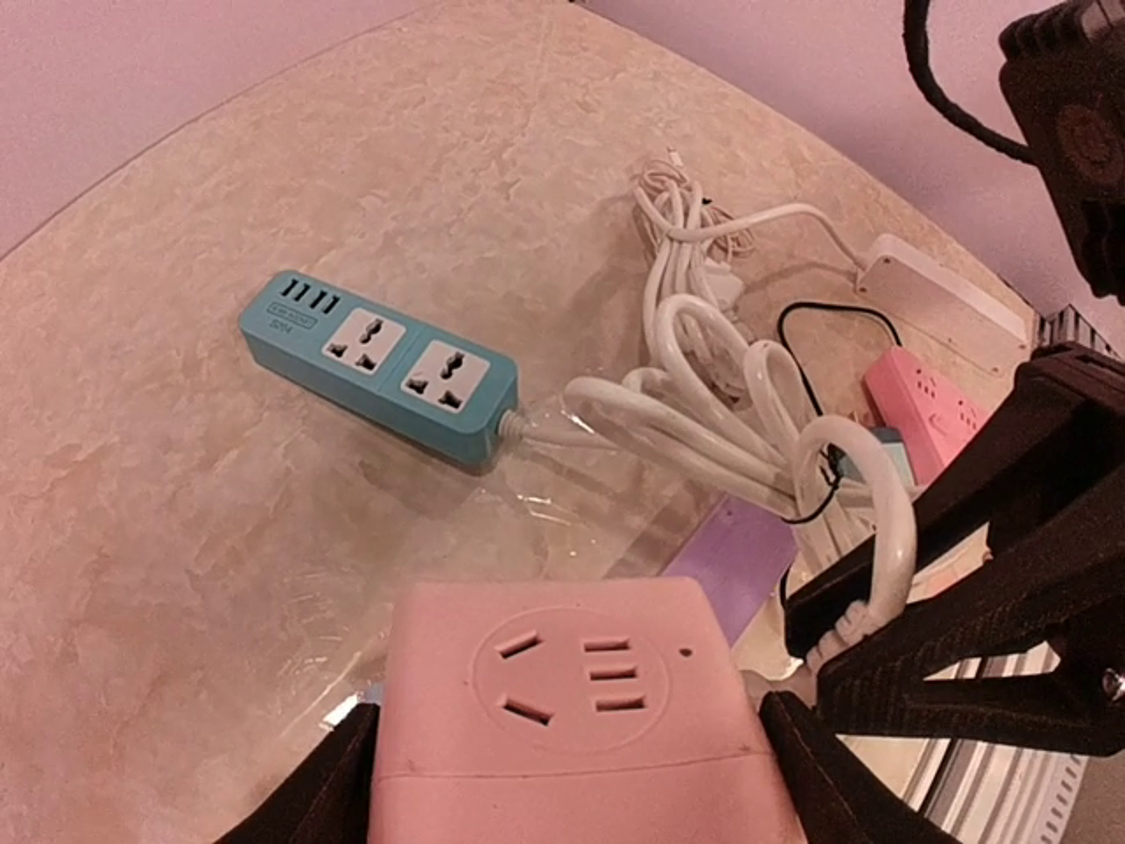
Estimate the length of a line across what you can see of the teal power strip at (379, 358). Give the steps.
Physical size ≈ 5.8 cm
Endpoints: (354, 411), (401, 313)
Size in the image = sqrt((401 - 354)^2 + (411 - 313)^2) = 109 px
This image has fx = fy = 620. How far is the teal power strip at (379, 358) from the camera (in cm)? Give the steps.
Distance from the camera = focal length * physical size / size in the image = 620 * 5.8 / 109 = 33.0 cm
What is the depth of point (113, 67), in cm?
31.8
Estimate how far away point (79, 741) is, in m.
0.22
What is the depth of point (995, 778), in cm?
28.9
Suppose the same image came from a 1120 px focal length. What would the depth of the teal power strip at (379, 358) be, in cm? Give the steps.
Distance from the camera = focal length * physical size / size in the image = 1120 * 5.8 / 109 = 59.6 cm
